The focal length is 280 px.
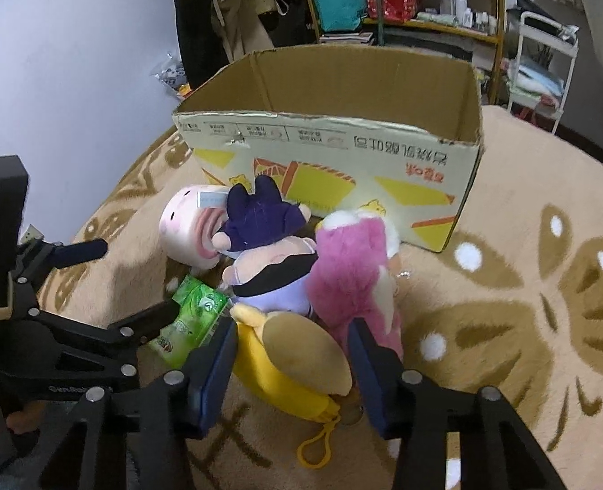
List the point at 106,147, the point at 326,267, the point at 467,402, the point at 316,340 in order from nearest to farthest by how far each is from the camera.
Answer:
the point at 467,402 → the point at 316,340 → the point at 326,267 → the point at 106,147

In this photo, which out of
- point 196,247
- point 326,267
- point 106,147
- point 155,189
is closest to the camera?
point 326,267

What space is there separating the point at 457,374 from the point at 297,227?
0.529 feet

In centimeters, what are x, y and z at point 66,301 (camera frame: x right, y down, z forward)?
(-32.6, 7.6, 27.8)

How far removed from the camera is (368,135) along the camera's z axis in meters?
0.150

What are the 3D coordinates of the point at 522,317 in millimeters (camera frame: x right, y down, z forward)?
(180, 57, 167)

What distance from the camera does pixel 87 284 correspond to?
28.0cm

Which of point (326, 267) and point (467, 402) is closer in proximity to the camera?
point (467, 402)

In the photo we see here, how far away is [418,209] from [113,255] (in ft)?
1.129

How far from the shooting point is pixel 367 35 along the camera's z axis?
769 mm

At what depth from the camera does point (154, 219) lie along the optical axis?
31.3 cm

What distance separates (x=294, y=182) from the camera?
0.737 ft

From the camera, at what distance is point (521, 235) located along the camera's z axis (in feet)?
0.669

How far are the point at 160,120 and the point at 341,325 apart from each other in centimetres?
128.6

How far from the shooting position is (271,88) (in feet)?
1.018

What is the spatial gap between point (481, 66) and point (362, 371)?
3.695 ft

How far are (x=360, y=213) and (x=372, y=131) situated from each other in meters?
0.065

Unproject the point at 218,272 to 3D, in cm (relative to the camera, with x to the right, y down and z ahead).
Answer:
(-7.8, 2.6, 25.2)

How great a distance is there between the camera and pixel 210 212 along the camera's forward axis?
230 mm

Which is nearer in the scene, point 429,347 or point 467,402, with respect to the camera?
point 467,402

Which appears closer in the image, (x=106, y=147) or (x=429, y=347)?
(x=429, y=347)

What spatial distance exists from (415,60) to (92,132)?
1.161 meters

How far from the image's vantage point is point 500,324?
0.559ft
